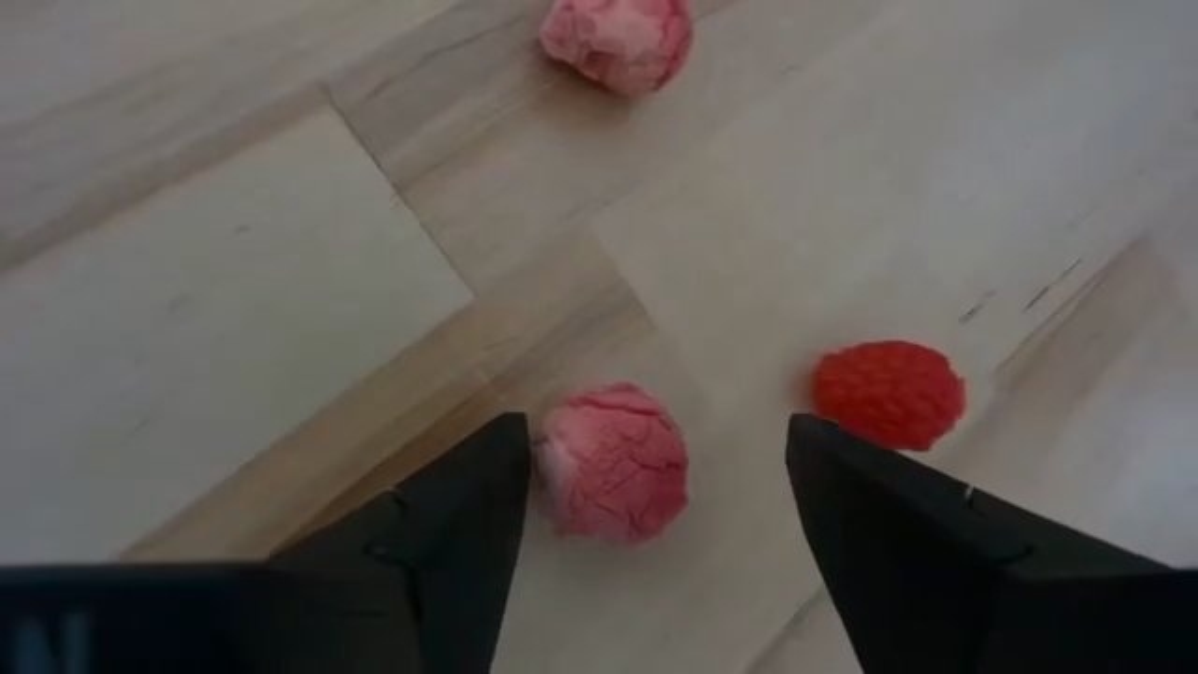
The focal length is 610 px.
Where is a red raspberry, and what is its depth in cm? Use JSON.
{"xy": [888, 386], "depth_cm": 12.1}
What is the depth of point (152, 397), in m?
0.094
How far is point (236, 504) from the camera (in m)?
0.097
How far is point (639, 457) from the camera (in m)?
0.101
